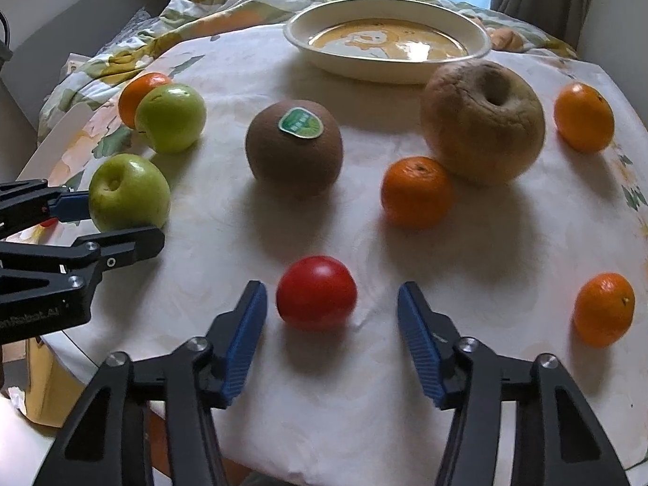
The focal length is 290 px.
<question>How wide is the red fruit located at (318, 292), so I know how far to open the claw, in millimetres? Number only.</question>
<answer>31</answer>
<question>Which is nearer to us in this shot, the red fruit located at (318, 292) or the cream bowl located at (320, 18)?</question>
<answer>red fruit</answer>
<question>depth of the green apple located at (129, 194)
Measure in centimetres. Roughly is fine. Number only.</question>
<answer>12</answer>
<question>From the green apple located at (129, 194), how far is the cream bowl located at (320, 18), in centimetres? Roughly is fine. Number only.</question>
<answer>28</answer>
